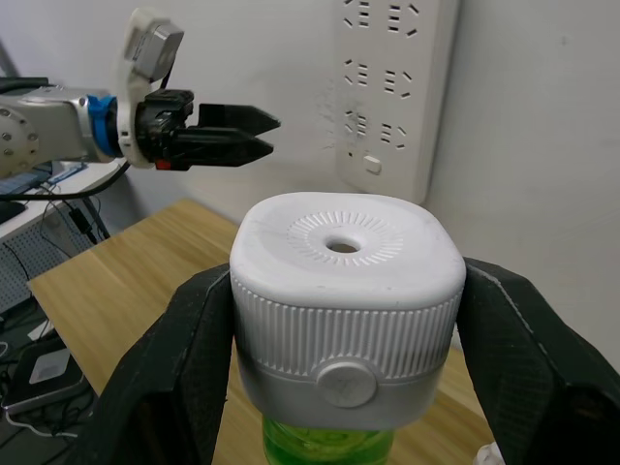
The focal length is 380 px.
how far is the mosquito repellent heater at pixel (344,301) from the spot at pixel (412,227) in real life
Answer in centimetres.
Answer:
4.2
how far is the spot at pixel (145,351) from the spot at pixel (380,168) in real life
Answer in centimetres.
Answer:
28.8
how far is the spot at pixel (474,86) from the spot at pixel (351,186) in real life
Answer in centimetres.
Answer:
16.4
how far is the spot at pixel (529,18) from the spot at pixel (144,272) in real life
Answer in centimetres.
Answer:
54.9
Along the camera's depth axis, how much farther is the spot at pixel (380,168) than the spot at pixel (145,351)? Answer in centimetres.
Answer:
26.5
